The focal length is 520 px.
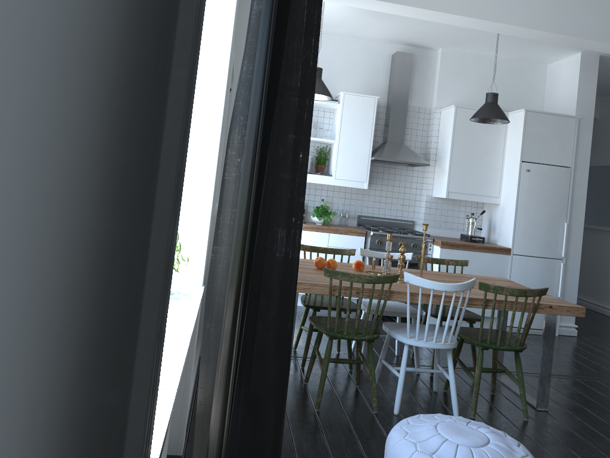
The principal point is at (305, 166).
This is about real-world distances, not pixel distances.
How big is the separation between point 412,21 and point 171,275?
5.04 meters

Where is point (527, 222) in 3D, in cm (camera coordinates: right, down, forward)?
(236, 59, 557)

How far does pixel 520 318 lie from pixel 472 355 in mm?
881

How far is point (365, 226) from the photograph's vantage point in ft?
19.2

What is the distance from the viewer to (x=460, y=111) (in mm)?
5848

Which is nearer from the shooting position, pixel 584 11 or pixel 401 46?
pixel 584 11

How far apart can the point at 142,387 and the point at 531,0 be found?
425 cm

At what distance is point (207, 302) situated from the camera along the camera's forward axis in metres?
1.11

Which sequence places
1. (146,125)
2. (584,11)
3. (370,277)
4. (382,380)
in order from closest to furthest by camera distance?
1. (146,125)
2. (370,277)
3. (382,380)
4. (584,11)

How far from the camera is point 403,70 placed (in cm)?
611

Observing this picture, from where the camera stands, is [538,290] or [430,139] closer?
[538,290]

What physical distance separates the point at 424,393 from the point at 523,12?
2.94 metres

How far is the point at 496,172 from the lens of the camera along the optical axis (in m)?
5.89

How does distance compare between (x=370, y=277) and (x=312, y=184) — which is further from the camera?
(x=312, y=184)

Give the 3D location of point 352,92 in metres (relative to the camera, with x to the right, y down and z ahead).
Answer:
(0.57, -0.88, 6.22)

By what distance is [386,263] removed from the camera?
369 centimetres

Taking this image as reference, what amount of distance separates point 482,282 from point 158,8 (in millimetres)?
3015

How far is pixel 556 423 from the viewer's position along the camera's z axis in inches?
128

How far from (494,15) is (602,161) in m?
4.66

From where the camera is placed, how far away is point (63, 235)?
0.35m

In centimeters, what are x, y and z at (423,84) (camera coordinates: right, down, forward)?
(143, -99, 634)

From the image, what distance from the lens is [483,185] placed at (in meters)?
5.87

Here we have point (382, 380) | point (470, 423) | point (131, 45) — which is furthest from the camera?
point (382, 380)
